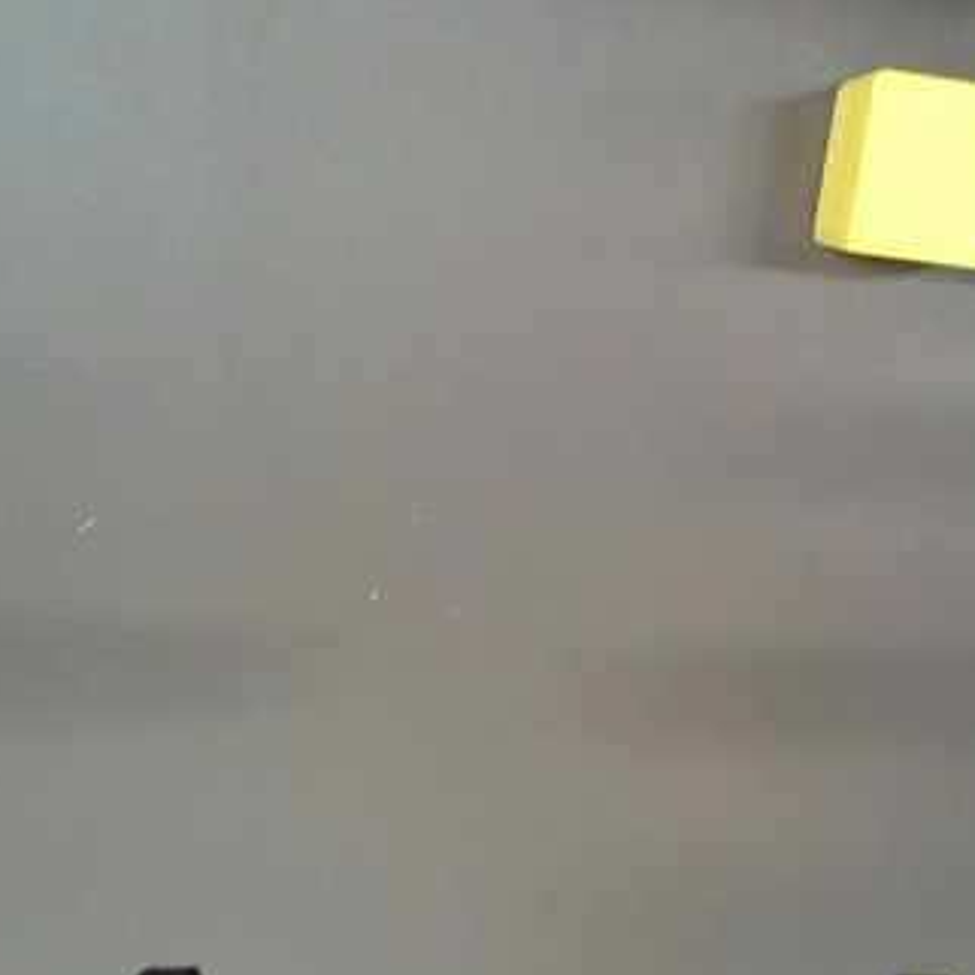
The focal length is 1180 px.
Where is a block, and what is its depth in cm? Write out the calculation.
Position in the image: (928, 158)
Endpoints: (914, 260), (943, 78)
Size in the image = √((943 − 914)² + (260 − 78)²) = 184 px
Physical size ≈ 5.0 cm
Distance from the camera = focal length × physical size / size in the image = 1180 × 5.0 / 184 = 32.1 cm
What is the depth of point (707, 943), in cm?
46.7
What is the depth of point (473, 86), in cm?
36.3
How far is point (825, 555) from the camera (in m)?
0.419
